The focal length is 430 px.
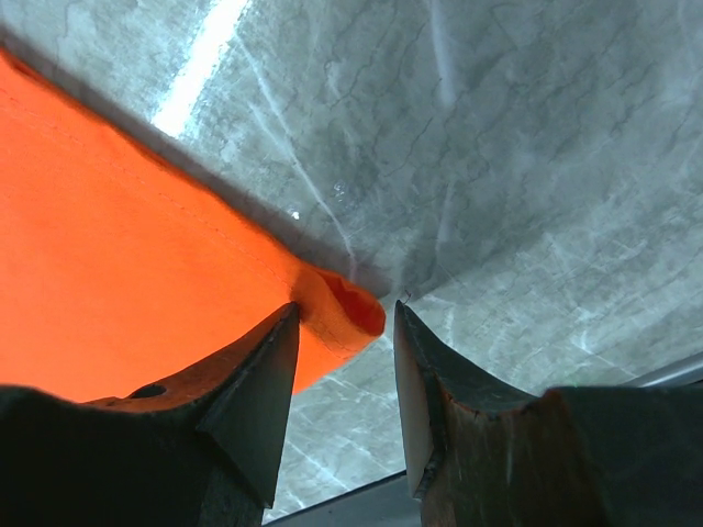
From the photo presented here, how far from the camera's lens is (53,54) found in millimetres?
107

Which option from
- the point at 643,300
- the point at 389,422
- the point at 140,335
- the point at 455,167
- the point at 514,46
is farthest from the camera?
the point at 389,422

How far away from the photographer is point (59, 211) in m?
0.135

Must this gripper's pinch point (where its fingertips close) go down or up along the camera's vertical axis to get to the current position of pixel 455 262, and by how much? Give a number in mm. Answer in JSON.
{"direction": "up", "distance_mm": 18}

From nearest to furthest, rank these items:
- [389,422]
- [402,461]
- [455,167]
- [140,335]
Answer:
[455,167] → [140,335] → [389,422] → [402,461]

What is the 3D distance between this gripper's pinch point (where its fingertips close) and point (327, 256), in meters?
0.022

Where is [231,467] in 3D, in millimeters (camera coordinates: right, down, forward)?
(-23, 37, 77)

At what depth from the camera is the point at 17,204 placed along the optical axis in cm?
13.4

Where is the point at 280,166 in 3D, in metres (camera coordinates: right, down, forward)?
(-0.023, -0.027, 0.123)

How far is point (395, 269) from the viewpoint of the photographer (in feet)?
0.476

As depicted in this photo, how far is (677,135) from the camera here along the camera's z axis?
107 mm

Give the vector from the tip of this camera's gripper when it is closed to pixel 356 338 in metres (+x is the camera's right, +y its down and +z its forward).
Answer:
(0.004, 0.009, 0.006)

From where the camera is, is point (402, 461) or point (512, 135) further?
point (402, 461)

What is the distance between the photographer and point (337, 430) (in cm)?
22.4

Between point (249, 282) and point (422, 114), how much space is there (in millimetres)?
81

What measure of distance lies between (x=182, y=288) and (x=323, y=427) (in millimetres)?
112

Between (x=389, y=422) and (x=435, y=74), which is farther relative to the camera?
(x=389, y=422)

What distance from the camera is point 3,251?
0.149 m

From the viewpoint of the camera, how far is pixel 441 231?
0.436 feet

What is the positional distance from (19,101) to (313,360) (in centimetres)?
12.4

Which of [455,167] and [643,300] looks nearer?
[455,167]

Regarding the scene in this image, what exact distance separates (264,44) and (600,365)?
6.50 inches

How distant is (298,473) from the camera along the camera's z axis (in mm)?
266

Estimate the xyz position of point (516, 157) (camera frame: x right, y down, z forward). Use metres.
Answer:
(0.042, -0.028, 0.115)

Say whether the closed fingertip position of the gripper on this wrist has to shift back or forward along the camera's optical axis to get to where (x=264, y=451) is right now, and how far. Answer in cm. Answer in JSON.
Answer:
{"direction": "back", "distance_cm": 4.8}

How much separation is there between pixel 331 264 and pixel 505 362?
0.276ft

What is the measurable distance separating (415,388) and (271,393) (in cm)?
3.8
